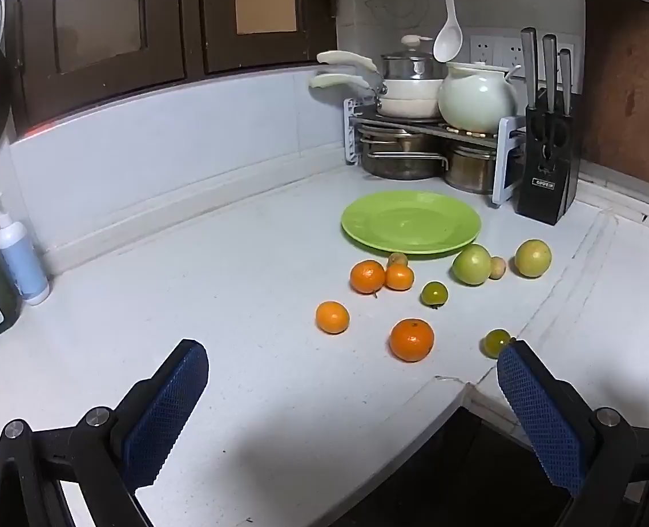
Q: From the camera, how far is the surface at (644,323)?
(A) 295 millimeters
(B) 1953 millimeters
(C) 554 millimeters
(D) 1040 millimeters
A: A
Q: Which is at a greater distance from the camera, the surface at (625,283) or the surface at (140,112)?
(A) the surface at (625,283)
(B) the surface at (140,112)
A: B
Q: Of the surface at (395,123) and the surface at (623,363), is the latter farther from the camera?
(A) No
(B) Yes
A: A
